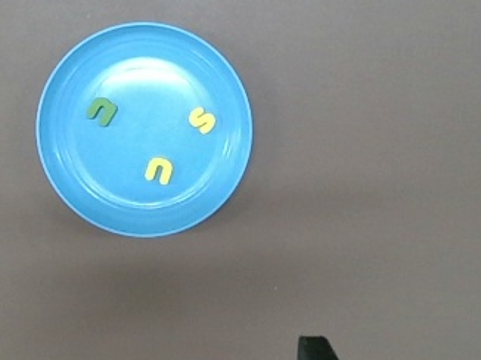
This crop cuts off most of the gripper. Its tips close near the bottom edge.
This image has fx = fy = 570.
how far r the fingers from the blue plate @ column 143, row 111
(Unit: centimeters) 38.9
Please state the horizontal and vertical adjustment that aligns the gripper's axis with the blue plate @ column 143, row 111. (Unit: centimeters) 1.2 left, 5.0 up
